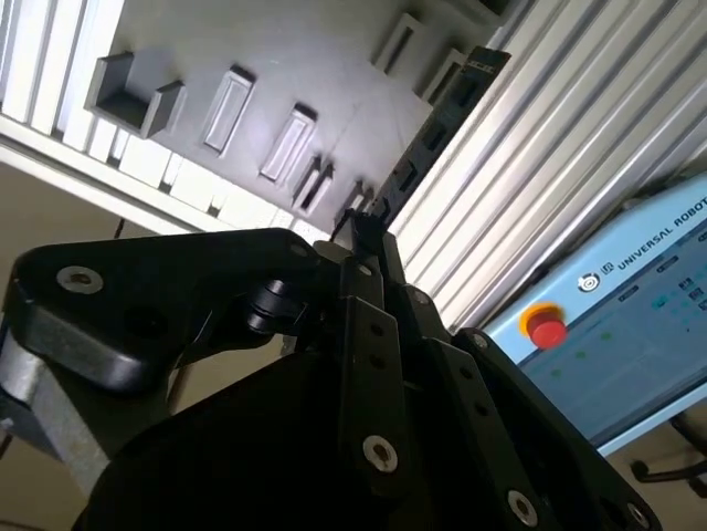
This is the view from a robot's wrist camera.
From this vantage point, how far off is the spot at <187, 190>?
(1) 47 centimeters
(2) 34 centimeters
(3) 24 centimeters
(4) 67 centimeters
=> (2)
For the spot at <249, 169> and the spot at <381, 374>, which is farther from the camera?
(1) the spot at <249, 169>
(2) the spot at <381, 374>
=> (1)
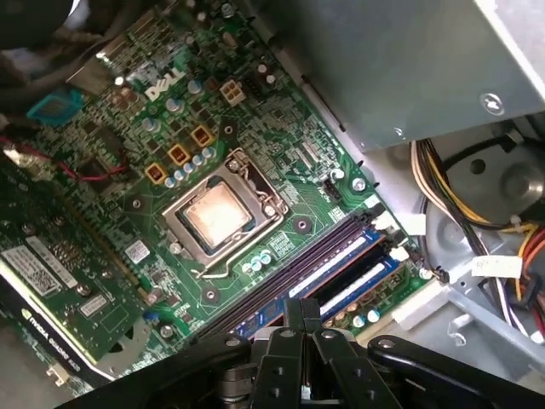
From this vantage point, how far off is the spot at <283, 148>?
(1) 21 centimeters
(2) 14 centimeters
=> (1)
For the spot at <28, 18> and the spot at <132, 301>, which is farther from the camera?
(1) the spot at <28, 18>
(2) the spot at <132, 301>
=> (2)
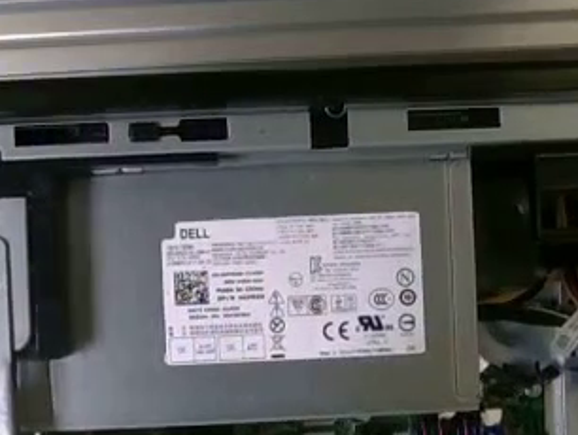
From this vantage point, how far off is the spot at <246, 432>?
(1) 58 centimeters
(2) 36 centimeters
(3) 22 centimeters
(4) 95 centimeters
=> (2)
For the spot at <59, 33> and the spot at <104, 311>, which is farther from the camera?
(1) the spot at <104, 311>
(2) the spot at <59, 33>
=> (2)
